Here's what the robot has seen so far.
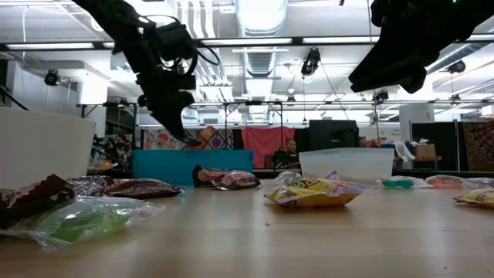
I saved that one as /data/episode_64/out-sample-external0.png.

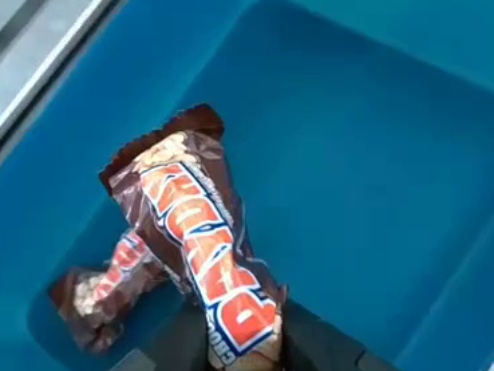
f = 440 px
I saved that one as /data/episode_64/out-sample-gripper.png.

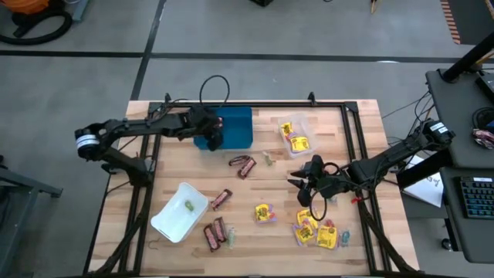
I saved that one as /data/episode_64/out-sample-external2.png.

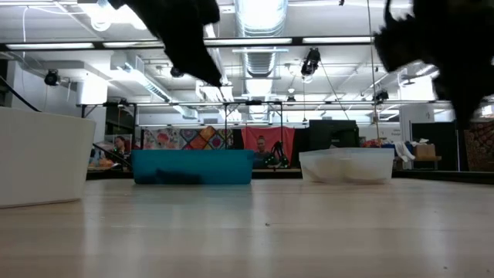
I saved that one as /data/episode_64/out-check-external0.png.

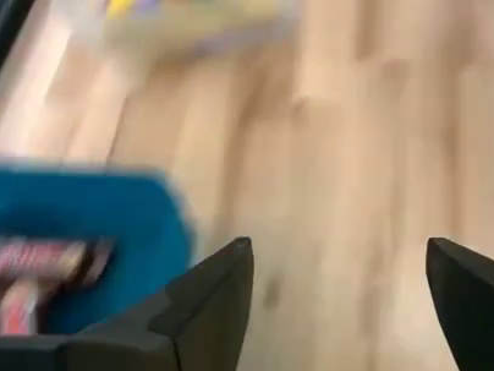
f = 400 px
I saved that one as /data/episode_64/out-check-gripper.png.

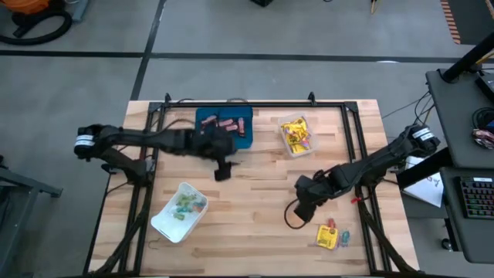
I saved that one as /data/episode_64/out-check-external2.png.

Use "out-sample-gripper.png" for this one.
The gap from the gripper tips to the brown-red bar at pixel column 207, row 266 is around 23 mm.
